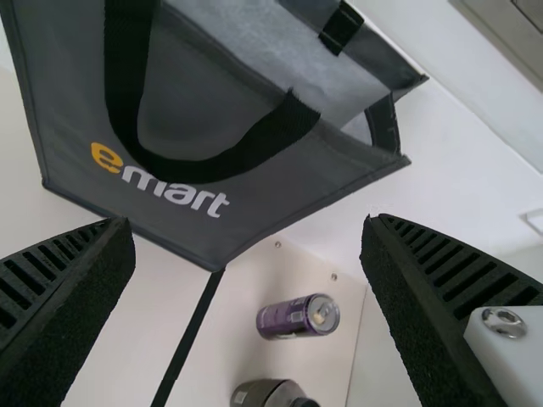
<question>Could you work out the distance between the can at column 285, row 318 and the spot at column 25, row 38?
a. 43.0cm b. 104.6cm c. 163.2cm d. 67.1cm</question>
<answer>a. 43.0cm</answer>
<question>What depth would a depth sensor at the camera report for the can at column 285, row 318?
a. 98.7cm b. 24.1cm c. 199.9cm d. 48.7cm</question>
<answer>d. 48.7cm</answer>
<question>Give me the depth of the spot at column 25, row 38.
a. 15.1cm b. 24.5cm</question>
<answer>b. 24.5cm</answer>
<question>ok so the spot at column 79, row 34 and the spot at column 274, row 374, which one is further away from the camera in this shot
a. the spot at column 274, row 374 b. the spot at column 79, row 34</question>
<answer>a. the spot at column 274, row 374</answer>
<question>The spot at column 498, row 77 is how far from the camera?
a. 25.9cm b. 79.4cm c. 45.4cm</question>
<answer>c. 45.4cm</answer>
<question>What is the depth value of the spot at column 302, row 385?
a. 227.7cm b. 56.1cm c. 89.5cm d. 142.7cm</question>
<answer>b. 56.1cm</answer>
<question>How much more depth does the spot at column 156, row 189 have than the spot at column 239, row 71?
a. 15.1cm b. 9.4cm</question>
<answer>a. 15.1cm</answer>
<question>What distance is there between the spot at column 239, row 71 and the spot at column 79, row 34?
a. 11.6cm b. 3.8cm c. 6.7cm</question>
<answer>a. 11.6cm</answer>
